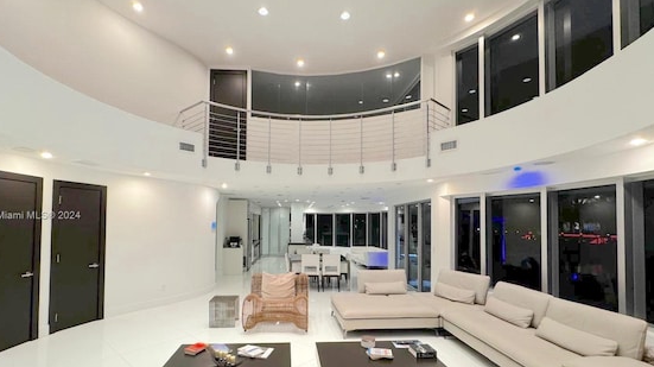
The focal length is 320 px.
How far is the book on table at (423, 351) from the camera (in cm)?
347.3
